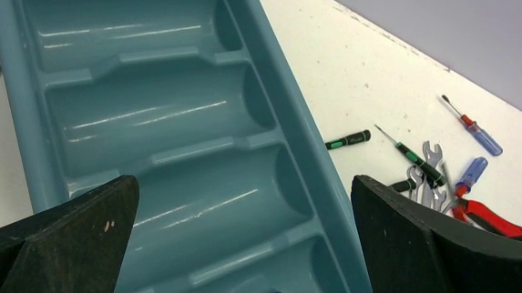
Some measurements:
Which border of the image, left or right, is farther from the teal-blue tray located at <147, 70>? Right
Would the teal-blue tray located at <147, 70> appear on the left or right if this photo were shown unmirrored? Left
